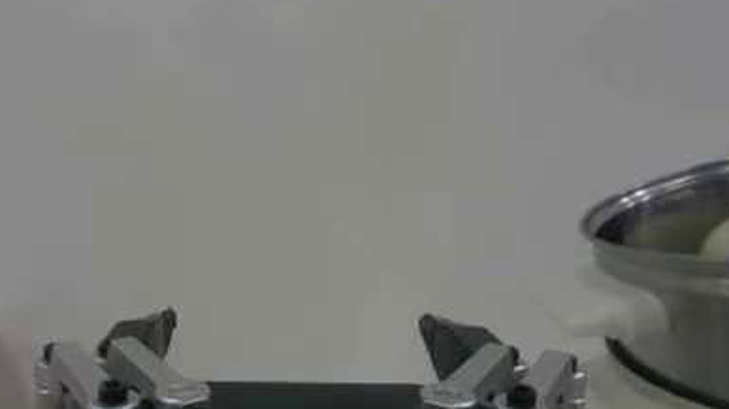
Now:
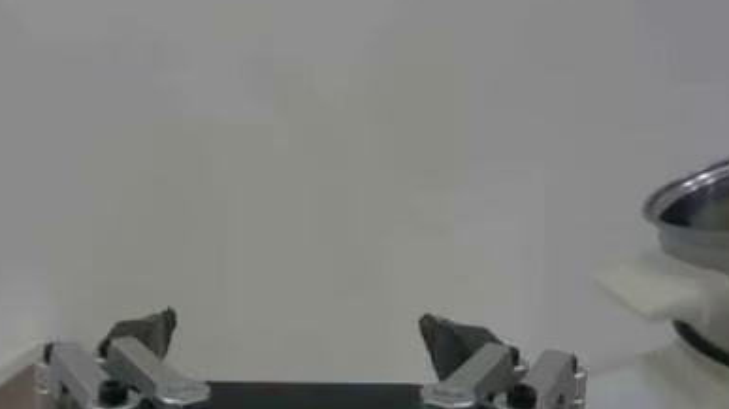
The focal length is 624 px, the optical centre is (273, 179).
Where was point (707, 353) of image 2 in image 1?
[633, 370]
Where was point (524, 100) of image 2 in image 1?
[477, 110]
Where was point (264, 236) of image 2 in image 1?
[213, 234]
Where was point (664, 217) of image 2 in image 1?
[599, 233]
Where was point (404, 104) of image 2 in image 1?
[359, 107]
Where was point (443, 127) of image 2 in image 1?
[397, 132]
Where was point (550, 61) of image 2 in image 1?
[504, 72]
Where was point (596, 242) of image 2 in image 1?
[540, 252]
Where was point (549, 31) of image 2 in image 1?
[504, 42]
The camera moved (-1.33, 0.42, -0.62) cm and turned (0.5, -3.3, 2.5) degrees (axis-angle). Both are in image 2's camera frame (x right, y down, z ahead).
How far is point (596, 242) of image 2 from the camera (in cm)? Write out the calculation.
In image 1: (540, 252)
Lens distortion: small
Corrected for the turn = (540, 252) rotated by (-0.5, 3.3, -2.5) degrees = (587, 247)
Parallax in x = 587 − 596 = -9 px, too small to triangulate
Estimated depth ≈ 62.1 cm
